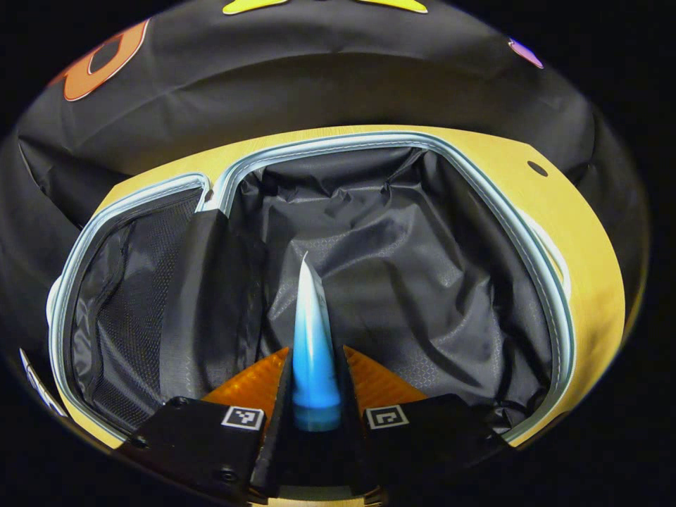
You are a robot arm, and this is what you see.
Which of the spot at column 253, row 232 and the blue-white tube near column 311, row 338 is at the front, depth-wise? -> The blue-white tube near column 311, row 338
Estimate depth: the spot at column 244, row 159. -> 18.9 cm
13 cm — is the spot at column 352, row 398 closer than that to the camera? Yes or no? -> Yes
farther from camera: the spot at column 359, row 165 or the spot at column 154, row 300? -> The spot at column 359, row 165
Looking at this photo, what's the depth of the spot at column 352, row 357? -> 12.4 cm
